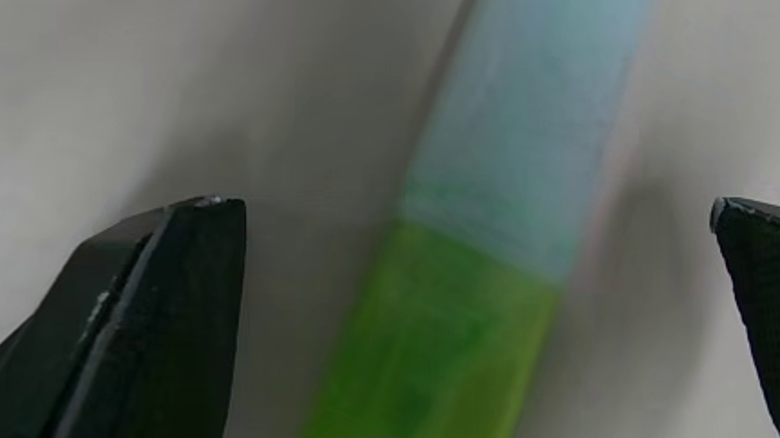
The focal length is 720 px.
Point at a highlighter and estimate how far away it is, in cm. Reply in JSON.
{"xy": [511, 256], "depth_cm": 9.6}
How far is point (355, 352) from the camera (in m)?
0.091
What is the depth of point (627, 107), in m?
0.117
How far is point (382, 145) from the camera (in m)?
0.106
